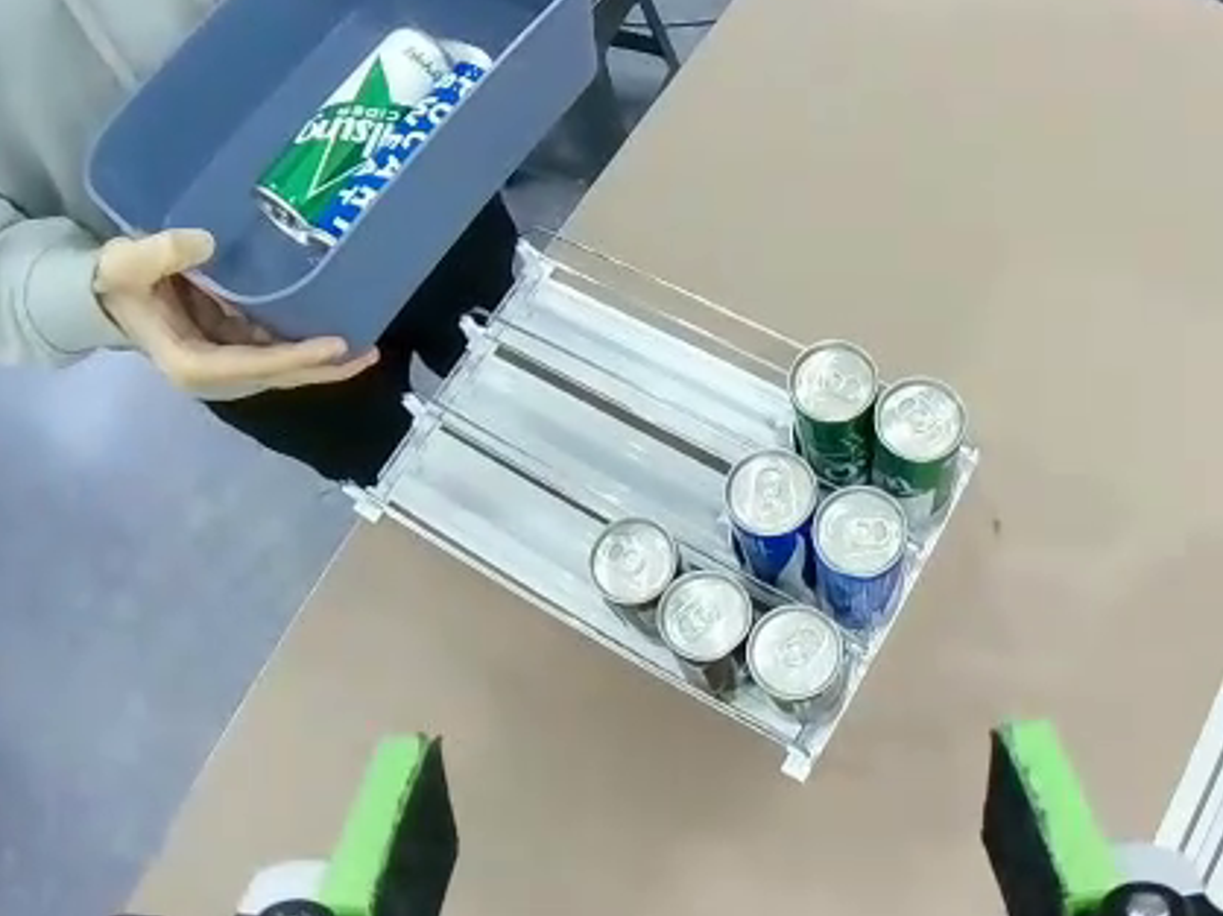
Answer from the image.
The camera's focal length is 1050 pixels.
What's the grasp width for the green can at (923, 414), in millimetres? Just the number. 46
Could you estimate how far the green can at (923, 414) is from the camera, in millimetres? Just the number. 583
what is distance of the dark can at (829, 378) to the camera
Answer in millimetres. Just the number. 600
